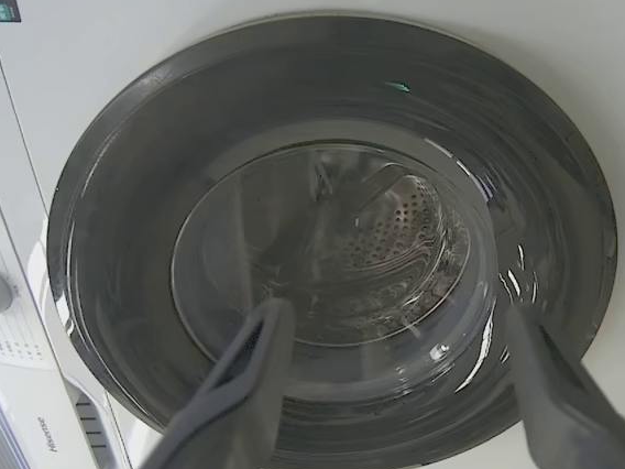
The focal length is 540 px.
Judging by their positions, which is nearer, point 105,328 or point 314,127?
point 314,127

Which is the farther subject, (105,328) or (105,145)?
(105,328)

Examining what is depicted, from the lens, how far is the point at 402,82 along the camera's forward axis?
354mm

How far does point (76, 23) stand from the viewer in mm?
384

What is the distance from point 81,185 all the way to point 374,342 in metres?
0.318

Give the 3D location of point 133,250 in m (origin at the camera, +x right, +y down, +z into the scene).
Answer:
(-0.141, 0.013, 0.451)

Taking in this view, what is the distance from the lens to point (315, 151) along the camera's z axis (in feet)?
1.494

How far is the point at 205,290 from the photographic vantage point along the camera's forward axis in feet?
1.722

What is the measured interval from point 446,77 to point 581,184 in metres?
0.136

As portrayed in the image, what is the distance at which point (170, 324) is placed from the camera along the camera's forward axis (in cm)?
51.1

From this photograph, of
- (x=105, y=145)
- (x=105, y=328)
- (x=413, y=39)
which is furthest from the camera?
(x=105, y=328)

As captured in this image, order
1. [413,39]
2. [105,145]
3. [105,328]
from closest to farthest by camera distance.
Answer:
[413,39] < [105,145] < [105,328]

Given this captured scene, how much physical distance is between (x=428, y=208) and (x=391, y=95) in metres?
0.158

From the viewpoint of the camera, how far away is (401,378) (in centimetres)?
55.6

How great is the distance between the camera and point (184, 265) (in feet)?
1.640

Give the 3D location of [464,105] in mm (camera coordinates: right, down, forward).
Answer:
(104, -89, 362)

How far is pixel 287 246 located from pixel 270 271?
0.033m

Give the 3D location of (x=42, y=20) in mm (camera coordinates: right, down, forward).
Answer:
(-181, -144, 383)

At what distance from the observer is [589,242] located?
412mm

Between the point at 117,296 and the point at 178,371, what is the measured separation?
0.100 m

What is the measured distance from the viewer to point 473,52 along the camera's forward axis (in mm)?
335

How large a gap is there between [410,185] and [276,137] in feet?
0.470
